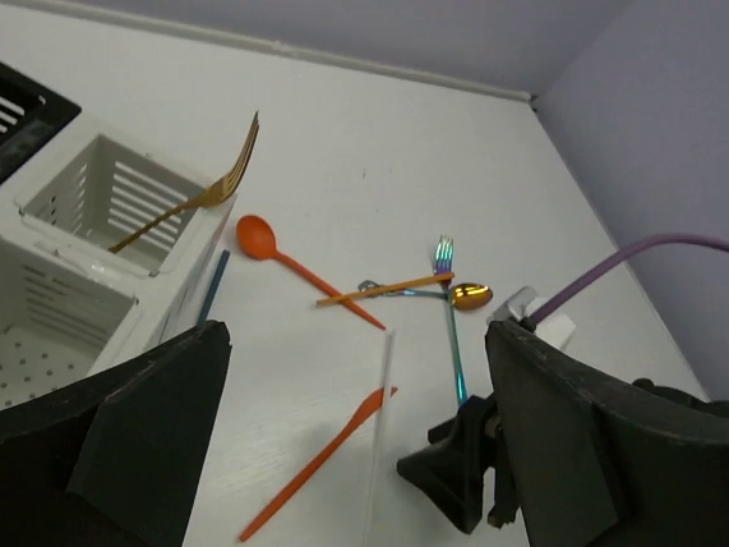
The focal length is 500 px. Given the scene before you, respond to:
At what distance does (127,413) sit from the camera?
0.09 m

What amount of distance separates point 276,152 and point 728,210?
669mm

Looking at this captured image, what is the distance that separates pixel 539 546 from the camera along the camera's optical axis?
10.5cm

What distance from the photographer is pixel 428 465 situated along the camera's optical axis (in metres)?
0.37

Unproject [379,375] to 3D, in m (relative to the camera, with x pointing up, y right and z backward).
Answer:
(-0.096, 0.015, -0.471)

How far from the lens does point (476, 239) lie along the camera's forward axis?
64.5 cm

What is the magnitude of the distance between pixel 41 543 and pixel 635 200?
942mm

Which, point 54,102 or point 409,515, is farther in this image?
point 409,515

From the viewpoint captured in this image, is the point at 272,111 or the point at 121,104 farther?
the point at 272,111

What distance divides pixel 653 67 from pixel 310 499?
84.2 centimetres

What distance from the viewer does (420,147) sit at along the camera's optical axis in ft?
2.27

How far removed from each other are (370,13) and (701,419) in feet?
2.39

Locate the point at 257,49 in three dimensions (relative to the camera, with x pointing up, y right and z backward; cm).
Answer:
(29.5, -14.1, -65.6)

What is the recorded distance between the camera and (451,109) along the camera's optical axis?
78.5 centimetres

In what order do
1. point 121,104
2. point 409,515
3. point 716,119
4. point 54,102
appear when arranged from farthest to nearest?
point 716,119
point 121,104
point 409,515
point 54,102

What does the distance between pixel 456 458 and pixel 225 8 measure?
57.9cm

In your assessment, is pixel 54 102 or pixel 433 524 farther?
pixel 433 524

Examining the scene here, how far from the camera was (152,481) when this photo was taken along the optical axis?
101mm

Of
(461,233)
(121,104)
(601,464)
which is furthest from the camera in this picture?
(461,233)

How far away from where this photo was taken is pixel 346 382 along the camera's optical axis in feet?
1.48

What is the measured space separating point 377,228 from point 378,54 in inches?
13.47

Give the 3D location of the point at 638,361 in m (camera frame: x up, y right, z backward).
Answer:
(-0.122, 0.382, -0.680)

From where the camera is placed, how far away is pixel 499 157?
0.78 metres
